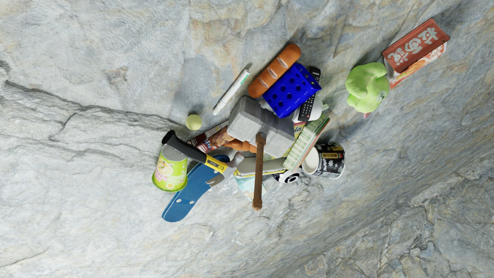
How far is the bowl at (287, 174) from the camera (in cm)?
130.5
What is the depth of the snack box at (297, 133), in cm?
111.4
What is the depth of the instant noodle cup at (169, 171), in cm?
94.9
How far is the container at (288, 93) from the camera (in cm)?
89.3
